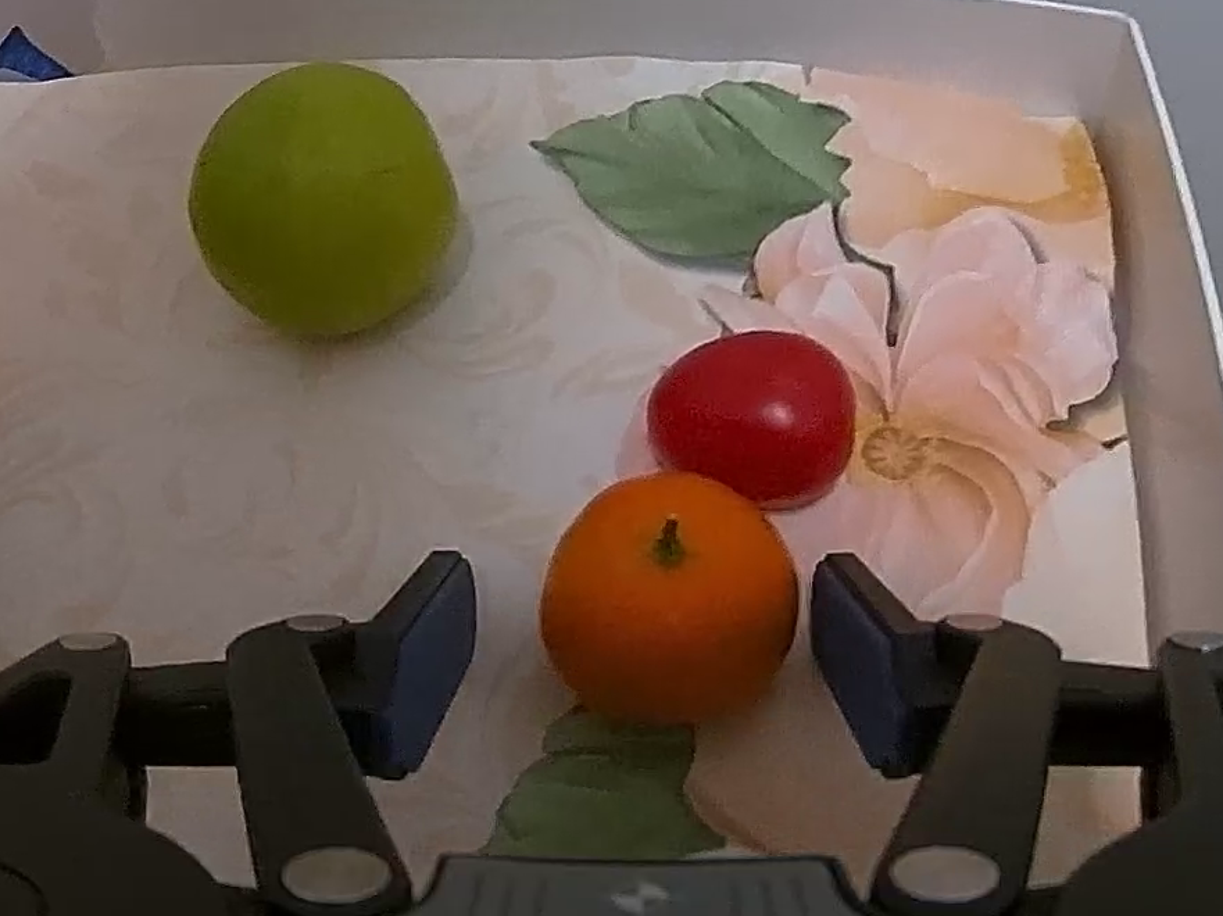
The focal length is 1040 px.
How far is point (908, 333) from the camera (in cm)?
20.1
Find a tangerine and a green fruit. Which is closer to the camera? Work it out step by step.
Tangerine: pixel (672, 589), depth ≈ 14.1 cm
Green fruit: pixel (325, 206), depth ≈ 18.0 cm
Compare the depths: 14.1 < 18.0
Answer: tangerine
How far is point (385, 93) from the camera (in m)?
0.189
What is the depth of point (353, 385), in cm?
20.2
